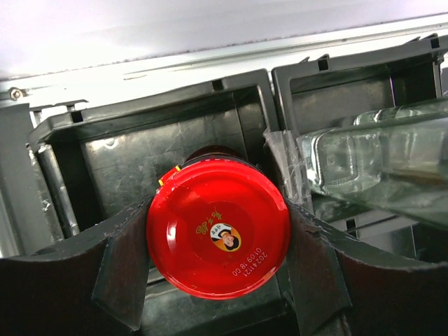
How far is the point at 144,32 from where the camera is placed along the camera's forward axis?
0.227 metres

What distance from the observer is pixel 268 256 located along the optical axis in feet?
0.399

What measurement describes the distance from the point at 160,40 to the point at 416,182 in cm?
23.0

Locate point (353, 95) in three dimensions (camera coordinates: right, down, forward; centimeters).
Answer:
(12.7, -7.4, 26.8)

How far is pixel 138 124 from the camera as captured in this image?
0.223 metres

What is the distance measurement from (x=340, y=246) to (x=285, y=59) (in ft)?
0.878

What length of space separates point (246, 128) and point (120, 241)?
0.184 meters

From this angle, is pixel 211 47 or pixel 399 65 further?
pixel 211 47

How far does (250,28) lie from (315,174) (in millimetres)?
152

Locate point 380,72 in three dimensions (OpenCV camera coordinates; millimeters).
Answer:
(136, -86, 237)

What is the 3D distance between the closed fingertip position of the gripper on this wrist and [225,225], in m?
0.032

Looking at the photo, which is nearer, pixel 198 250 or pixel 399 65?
pixel 198 250

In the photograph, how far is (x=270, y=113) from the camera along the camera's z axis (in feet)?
0.586

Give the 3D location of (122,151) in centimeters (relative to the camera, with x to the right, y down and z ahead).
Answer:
(-9.1, -1.8, 24.2)

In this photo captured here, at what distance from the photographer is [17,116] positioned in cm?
25.0

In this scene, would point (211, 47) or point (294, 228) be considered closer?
point (294, 228)

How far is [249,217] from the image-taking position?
0.389ft

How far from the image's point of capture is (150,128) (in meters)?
0.241

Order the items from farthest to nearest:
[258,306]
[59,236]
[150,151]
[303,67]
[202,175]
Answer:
[258,306] → [150,151] → [59,236] → [303,67] → [202,175]

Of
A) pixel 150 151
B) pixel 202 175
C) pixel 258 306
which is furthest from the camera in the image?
pixel 258 306

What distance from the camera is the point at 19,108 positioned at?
9.87 inches

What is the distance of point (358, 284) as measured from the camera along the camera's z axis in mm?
67

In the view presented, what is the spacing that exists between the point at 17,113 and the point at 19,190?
0.072 metres

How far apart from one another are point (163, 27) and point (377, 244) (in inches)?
11.62

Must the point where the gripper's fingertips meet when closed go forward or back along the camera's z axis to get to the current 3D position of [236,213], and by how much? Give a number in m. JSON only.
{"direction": "back", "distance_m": 0.031}

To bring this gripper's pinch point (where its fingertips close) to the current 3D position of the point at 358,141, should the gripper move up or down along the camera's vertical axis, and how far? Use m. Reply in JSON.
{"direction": "up", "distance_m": 0.038}

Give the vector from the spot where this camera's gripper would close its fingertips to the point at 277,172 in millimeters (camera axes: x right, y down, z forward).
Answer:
(37, -18, 35)
